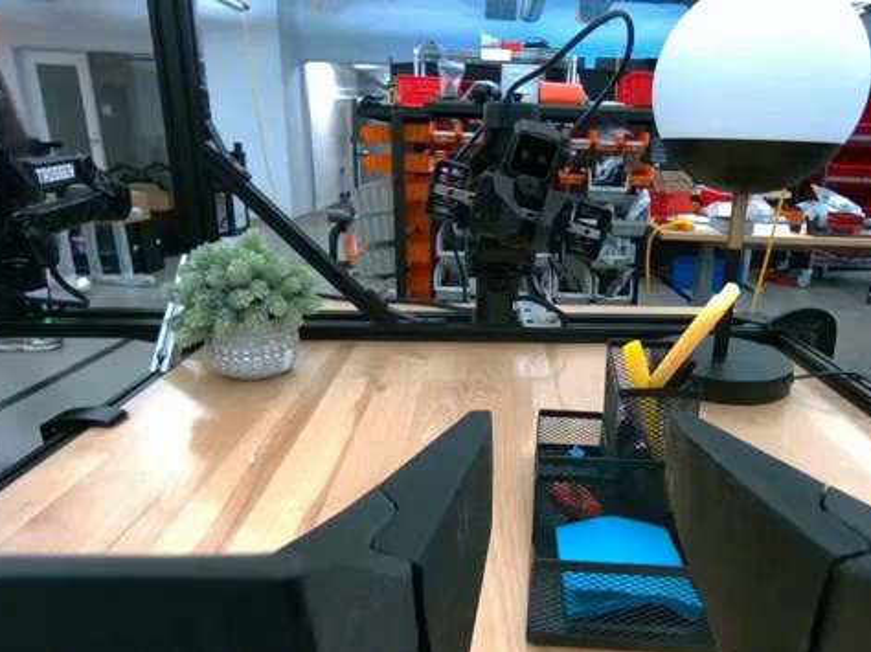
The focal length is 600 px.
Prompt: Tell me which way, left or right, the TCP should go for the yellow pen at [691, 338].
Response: right

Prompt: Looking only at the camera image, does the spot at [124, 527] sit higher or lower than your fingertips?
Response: In the camera image, the spot at [124, 527] appears lower than the fingertips.

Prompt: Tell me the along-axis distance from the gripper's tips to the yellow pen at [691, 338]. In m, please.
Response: Looks like 0.220 metres.

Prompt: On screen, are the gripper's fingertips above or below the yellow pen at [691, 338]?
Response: In the photo, the gripper's fingertips are below the yellow pen at [691, 338].

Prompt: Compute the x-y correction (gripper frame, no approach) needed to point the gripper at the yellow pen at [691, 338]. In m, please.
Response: The gripper should go 0.087 metres to the right and 0.066 metres down.

